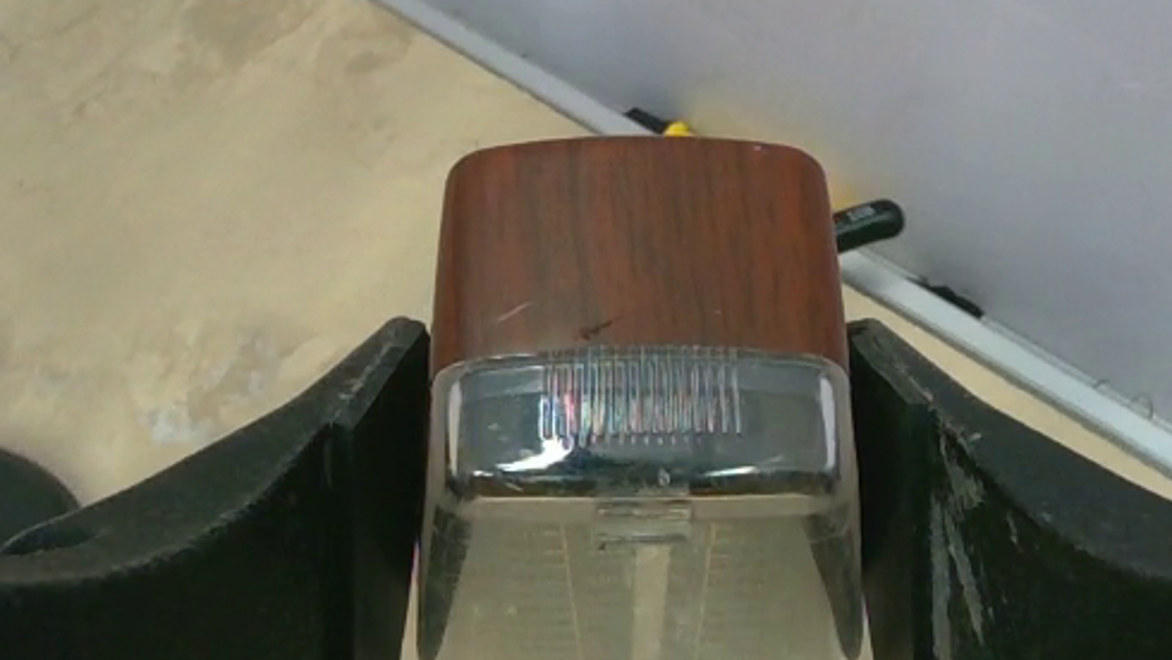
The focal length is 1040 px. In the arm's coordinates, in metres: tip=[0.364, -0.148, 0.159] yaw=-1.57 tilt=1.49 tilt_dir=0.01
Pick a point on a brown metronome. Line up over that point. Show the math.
Brown metronome: at (635, 254)
Spot straight below the gripper: (639, 340)
Gap right in the image: about 0.004 m
Gap up in the image: about -0.012 m, after correcting for the viewing angle (in raw pixels, the point is above the landing spot)
Image right, in the arm's axes = (cos(yaw), sin(yaw)) = (cos(-1.57), sin(-1.57)) = (0.001, -1.000)
Image up, in the arm's axes = (-sin(yaw), cos(yaw)) = (1.000, 0.001)
Move = gap right * image right + gap up * image up = 0.004 * (0.001, -1.000) + (-0.012) * (1.000, 0.001) = (-0.012, -0.004) m
New position = tip + move = (0.364, -0.148) + (-0.012, -0.004) = (0.352, -0.152) m
Distance to move = sqrt((-0.012)^2 + (-0.004)^2) = 0.013 m
Lined up before moving (within 0.02 m)? 0.013 < 0.02, so yes
